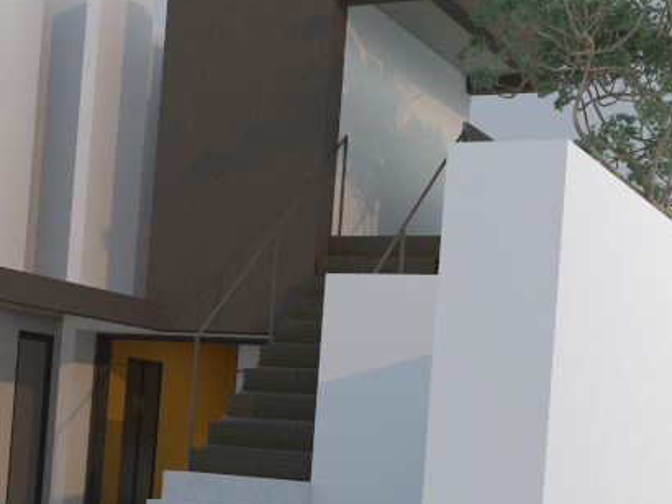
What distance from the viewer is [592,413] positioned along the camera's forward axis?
19.9ft

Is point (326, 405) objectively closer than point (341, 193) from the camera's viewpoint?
Yes

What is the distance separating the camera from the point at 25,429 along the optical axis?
14.9 m

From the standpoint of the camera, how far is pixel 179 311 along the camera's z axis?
13.4 metres

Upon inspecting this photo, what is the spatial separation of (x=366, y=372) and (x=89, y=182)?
17.3 feet

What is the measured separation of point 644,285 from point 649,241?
0.22 m

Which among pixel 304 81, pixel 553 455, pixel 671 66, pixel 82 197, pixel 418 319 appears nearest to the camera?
pixel 553 455

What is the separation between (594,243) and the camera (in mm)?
6014

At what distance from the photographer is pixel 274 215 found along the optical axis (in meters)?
13.2

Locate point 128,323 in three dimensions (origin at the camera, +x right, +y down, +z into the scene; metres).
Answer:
(-1.88, 0.64, 13.08)

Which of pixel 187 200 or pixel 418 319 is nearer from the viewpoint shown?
pixel 418 319

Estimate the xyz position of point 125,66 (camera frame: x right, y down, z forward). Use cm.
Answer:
(-217, -190, 1510)

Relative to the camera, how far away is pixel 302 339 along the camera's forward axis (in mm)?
12061

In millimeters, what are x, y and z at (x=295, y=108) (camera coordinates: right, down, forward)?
(-366, -1277, 13239)

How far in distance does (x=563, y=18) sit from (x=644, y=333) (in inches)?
196

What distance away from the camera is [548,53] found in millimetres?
11896

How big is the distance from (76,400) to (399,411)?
5180mm

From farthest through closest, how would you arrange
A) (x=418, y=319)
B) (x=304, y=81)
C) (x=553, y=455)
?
(x=304, y=81), (x=418, y=319), (x=553, y=455)

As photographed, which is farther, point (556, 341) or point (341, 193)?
point (341, 193)

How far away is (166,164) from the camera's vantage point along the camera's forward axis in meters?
13.7

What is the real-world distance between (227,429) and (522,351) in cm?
582

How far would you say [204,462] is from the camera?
1087 cm

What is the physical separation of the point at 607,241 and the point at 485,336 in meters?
0.87
